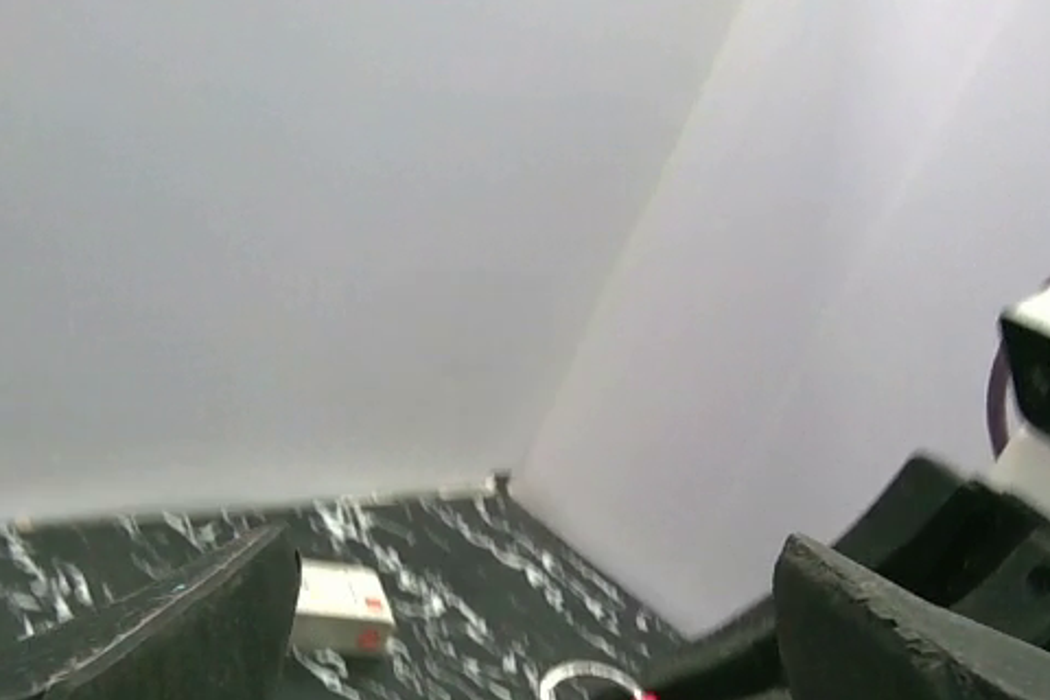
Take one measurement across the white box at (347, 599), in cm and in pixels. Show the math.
Real size ≈ 6.3 cm
Endpoints: (340, 652), (352, 565)
Size in the image = √((352 - 340)² + (652 - 565)²) = 88 px
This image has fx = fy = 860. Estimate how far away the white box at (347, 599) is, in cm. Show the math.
Distance from the camera = focal length × real size / size in the image = 860 × 6.3 / 88 = 61.6 cm
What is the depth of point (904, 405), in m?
0.747
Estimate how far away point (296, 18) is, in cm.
56.5
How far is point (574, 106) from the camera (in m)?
0.785
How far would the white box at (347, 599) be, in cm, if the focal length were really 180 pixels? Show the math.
Distance from the camera = focal length × real size / size in the image = 180 × 6.3 / 88 = 12.9 cm
